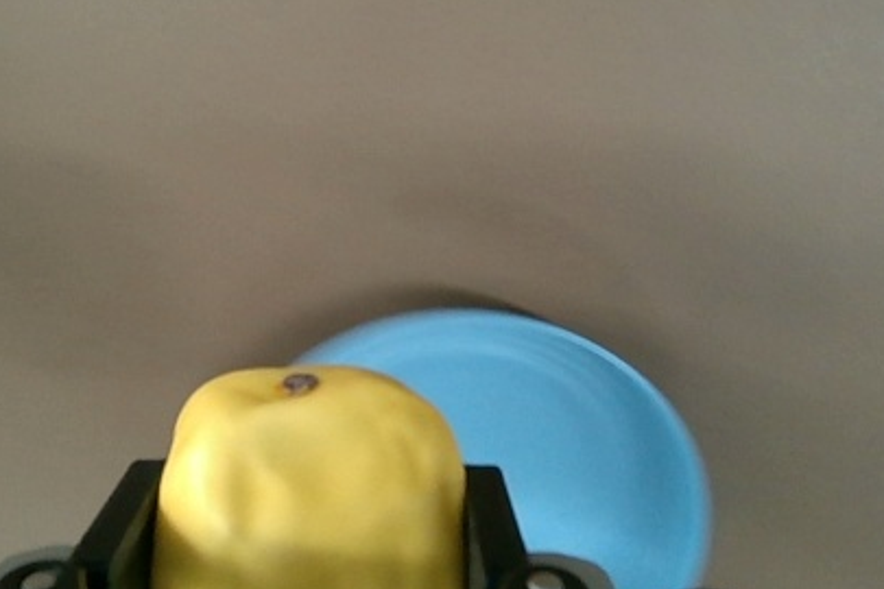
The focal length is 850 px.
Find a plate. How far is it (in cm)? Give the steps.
Location: (599, 437)
Edge pixels: (408, 313), (706, 562)
Apparent size = sqrt((706 - 408)^2 + (562 - 313)^2) = 388 px
Actual size ≈ 16.2 cm
Distance from the camera = focal length * actual size / apparent size = 850 * 16.2 / 388 = 35.5 cm
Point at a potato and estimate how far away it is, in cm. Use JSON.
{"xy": [306, 524], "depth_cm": 12.5}
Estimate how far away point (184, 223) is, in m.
0.328
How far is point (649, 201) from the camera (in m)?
0.326
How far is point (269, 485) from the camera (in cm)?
12.8
